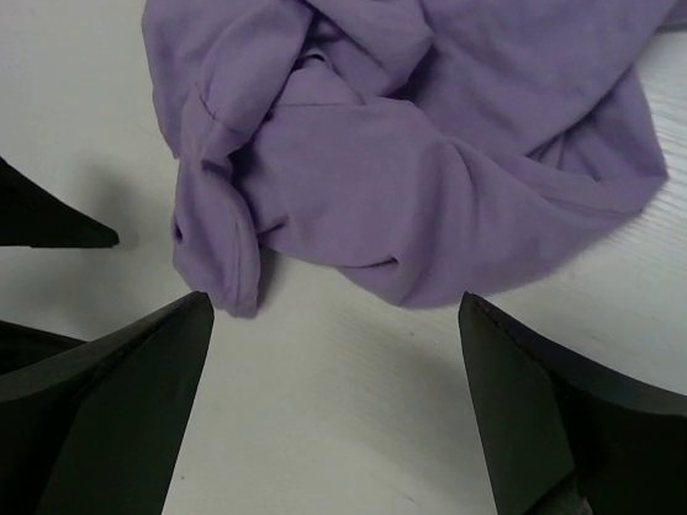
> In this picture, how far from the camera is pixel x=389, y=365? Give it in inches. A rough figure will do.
Roughly 11 in.
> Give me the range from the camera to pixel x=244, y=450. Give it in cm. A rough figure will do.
Roughly 33 cm.
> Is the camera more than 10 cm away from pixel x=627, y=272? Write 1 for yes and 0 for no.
1
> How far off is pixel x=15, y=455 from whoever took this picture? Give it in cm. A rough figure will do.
Roughly 6 cm.
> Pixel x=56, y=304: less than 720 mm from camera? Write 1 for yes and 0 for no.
1
